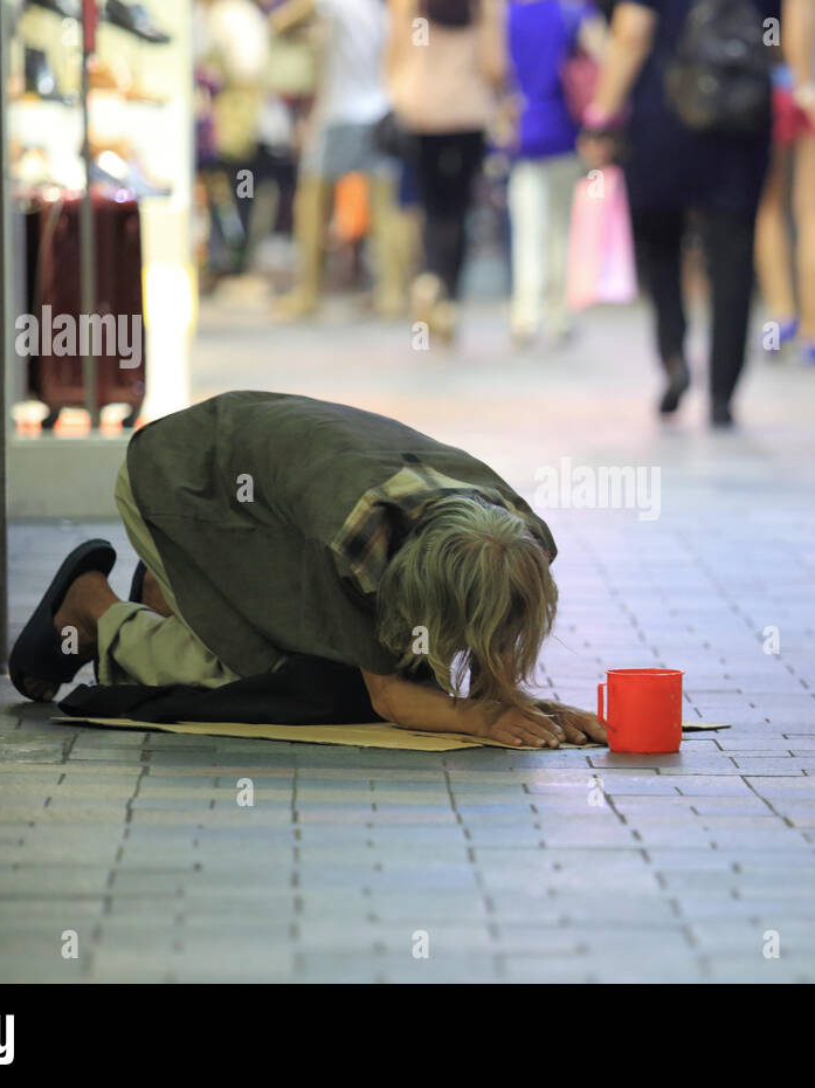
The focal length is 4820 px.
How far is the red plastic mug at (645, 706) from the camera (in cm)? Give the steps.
Edges: (597, 711), (682, 711)
Real size across the view ≈ 16.7 cm
Size in pixels = 682 − 597 = 85 px
Depth = focal length × real size / size in pixels = 4820 × 16.7 / 85 = 947.0 cm
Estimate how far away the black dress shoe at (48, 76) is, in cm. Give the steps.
Edges: (43, 48), (43, 99)
Real size across the view ≈ 17.6 cm
Size in pixels = 99 − 48 = 51 px
Depth = focal length × real size / size in pixels = 4820 × 17.6 / 51 = 1663.4 cm
